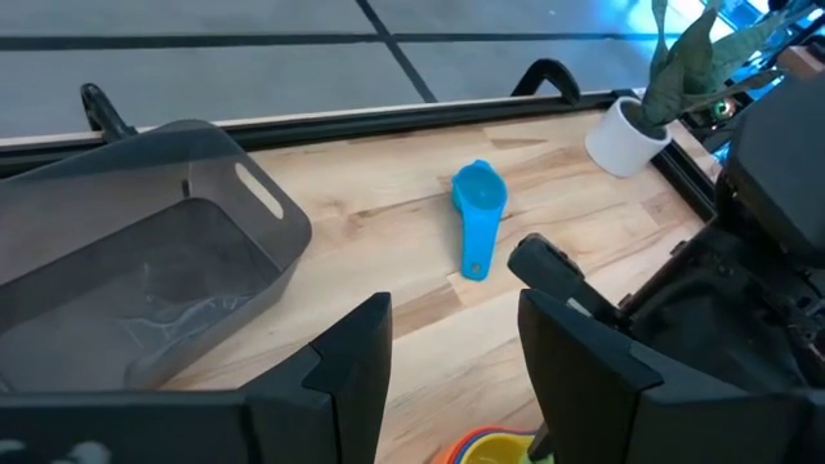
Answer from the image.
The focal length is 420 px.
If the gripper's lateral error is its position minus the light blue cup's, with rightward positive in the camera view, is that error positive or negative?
negative
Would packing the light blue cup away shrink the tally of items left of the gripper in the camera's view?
no
